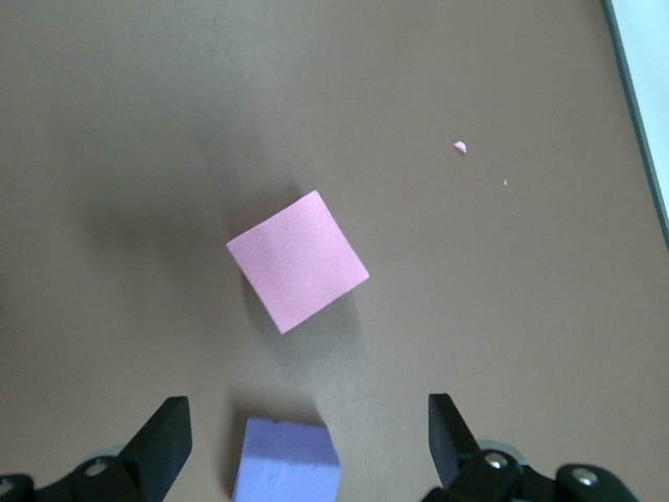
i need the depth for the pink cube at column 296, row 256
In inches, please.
~9.0 inches.
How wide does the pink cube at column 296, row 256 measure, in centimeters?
~5.8 centimeters.
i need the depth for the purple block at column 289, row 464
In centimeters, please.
~23.1 centimeters.
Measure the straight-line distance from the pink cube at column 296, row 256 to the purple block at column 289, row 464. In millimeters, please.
~120 millimeters.
